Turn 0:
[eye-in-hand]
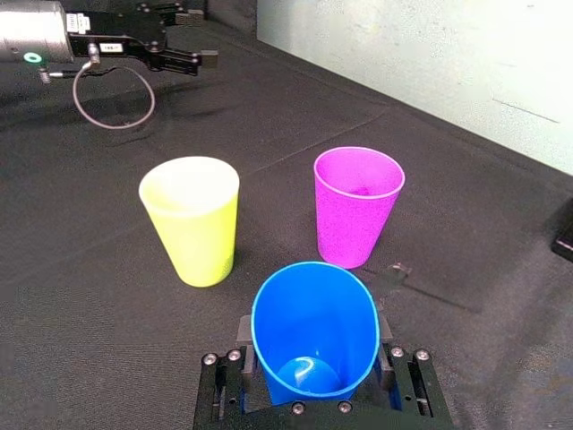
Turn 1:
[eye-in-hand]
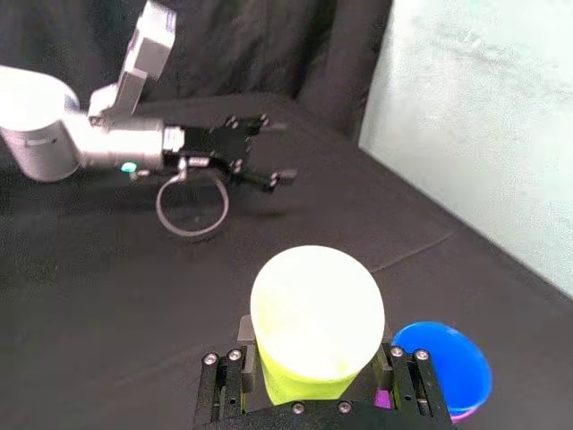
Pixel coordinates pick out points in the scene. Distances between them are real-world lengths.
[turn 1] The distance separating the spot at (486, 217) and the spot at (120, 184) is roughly 29.1 inches.
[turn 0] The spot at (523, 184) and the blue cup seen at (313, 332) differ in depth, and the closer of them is the blue cup seen at (313, 332).
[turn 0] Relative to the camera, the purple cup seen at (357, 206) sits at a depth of 9.2 inches.
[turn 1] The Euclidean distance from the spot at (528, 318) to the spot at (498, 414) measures 5.4 inches.
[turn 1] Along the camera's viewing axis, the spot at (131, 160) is 14.8 inches out.
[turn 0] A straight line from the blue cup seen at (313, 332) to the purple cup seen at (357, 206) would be 3.4 inches long.
